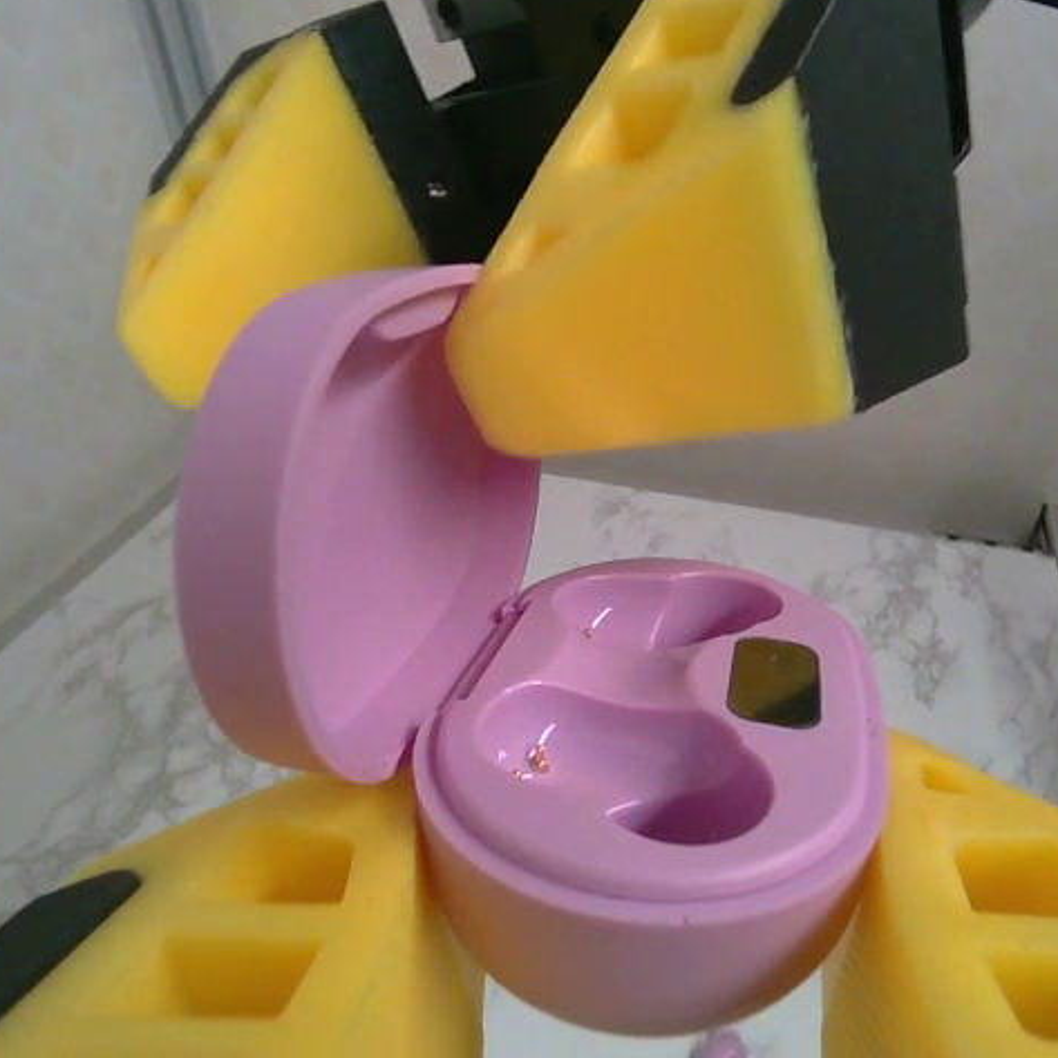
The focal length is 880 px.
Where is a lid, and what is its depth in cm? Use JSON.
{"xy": [352, 526], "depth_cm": 7.5}
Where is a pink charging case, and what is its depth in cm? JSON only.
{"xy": [640, 743], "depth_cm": 7.4}
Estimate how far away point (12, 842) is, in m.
0.47
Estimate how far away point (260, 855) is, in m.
0.07
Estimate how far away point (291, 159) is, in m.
0.14
